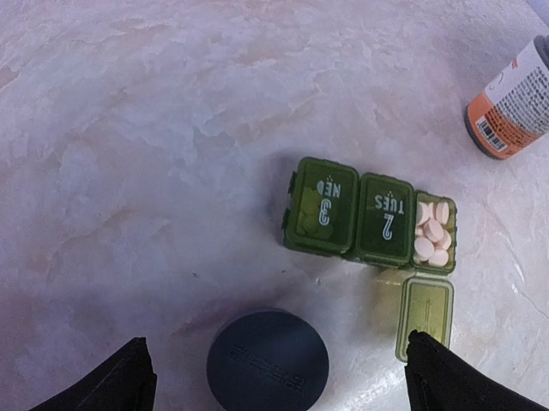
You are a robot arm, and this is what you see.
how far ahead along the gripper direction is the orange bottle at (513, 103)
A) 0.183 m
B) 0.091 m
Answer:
B
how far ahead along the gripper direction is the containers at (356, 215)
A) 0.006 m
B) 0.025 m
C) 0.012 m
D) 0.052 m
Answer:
D
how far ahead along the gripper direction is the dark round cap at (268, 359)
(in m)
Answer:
0.011 m
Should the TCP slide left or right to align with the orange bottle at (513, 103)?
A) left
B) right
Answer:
B
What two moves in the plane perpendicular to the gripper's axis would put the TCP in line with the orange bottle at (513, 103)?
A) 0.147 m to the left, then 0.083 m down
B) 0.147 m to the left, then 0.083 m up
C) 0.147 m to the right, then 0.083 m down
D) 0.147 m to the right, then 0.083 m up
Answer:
D
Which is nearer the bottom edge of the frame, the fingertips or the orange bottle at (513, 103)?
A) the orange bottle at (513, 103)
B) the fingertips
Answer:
B
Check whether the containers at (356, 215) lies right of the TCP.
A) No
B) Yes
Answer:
B
